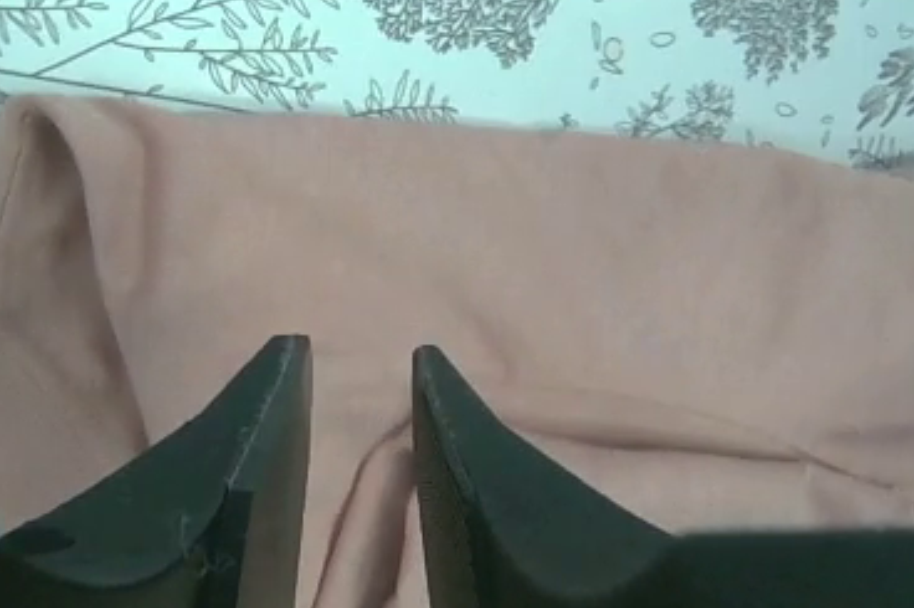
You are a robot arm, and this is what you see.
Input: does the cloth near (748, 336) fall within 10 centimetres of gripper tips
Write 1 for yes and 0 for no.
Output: 0
